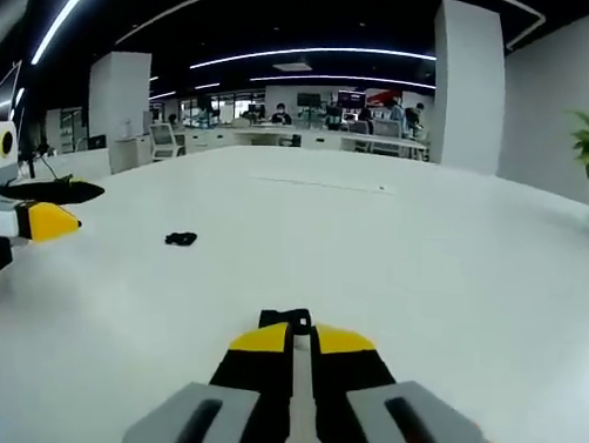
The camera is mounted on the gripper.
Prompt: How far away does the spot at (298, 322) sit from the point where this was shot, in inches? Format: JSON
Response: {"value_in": 5.5}

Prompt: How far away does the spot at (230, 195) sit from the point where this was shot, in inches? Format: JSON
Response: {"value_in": 15.2}

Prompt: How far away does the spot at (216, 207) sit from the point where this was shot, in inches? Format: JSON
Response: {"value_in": 13.3}

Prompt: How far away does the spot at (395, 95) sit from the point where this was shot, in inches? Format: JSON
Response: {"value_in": 183.9}

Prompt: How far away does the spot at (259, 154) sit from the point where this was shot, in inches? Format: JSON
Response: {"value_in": 31.8}

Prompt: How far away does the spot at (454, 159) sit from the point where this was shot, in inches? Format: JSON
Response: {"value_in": 89.8}

